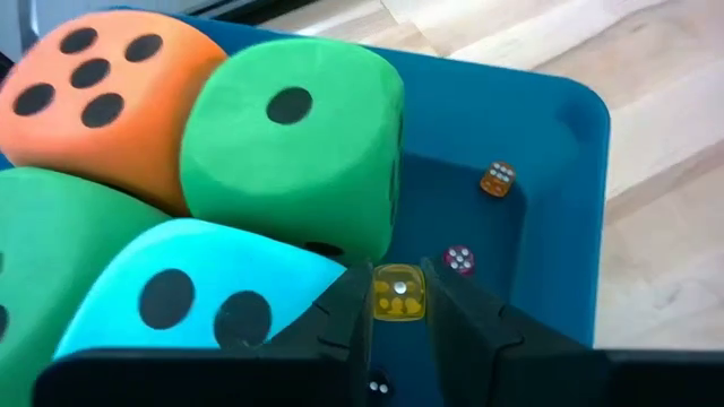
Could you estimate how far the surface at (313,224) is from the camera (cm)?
Approx. 12.2 cm.
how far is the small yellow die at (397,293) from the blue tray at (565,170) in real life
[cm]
Approx. 11.4 cm.
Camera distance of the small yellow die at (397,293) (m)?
Approx. 0.097 m.
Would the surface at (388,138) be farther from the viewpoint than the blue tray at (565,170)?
No.
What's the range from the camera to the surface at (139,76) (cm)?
Approx. 14.3 cm.
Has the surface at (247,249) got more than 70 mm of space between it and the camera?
Yes.
